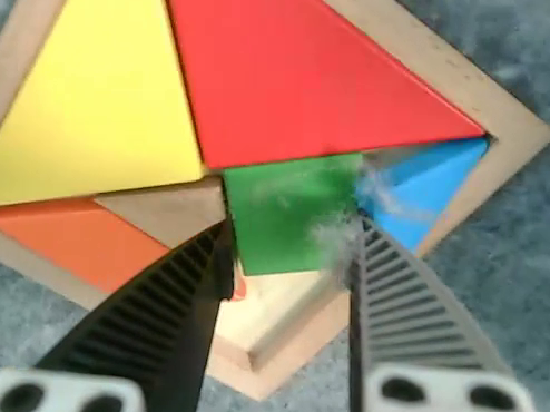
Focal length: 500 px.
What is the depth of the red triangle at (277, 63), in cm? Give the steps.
Actual size ≈ 4.6 cm
Endpoints: (203, 157), (324, 4)
Apparent size = √((324 - 203)² + (157 - 4)²) = 195 px
Distance = focal length × actual size / apparent size = 500 × 4.6 / 195 = 11.8 cm
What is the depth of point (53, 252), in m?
0.14
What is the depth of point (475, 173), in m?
0.12
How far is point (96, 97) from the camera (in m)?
0.12
